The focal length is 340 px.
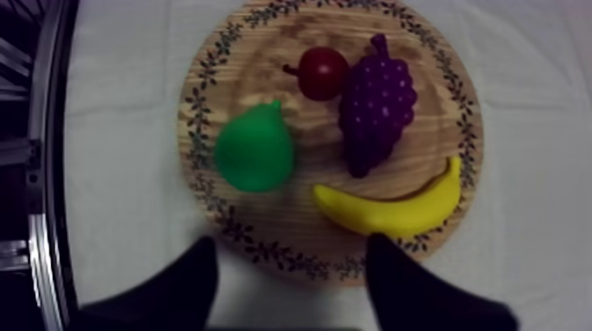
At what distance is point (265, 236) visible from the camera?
0.292 m

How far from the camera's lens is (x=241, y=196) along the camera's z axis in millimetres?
296

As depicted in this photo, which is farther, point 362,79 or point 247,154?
point 362,79

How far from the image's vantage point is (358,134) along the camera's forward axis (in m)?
0.285

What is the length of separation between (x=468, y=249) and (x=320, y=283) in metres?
0.159

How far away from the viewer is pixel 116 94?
300 millimetres

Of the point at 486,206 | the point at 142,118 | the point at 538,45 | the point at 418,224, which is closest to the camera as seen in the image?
the point at 418,224

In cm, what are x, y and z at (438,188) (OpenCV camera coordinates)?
(11.6, 1.9, 28.6)

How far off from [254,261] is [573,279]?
40.2 cm

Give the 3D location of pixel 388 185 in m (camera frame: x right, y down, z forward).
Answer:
(0.078, 0.017, 0.314)

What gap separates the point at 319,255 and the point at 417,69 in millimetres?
209

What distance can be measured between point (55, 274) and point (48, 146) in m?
0.138

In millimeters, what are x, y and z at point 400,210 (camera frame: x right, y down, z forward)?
(78, 37, 276)

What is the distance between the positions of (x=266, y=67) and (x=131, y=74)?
0.453ft

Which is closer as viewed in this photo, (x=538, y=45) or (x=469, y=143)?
(x=469, y=143)

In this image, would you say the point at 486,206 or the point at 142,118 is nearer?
the point at 142,118

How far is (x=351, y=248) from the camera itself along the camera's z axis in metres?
0.298

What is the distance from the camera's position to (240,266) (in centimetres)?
29.5

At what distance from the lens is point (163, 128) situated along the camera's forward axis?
0.301m

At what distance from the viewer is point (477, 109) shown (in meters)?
0.324

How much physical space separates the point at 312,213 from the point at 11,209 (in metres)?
0.326

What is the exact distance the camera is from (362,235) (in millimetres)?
302

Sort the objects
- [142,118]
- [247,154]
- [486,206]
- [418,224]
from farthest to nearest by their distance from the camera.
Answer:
[486,206], [142,118], [418,224], [247,154]
